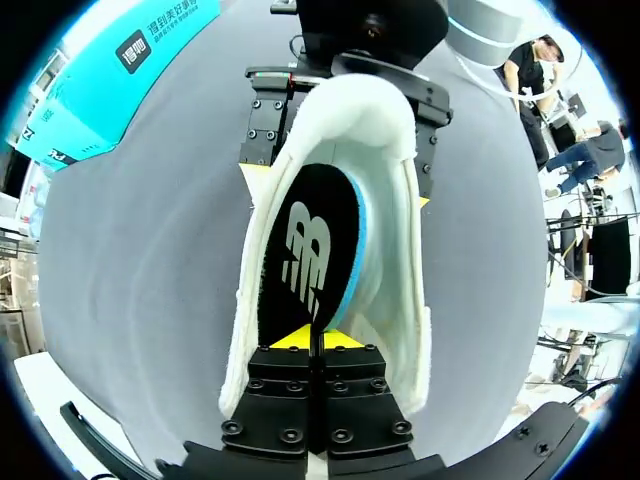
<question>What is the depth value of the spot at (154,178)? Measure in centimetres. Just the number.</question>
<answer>15.7</answer>
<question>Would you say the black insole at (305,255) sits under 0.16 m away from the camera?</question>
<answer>Yes</answer>
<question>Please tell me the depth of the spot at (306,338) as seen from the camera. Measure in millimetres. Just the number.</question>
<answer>96</answer>
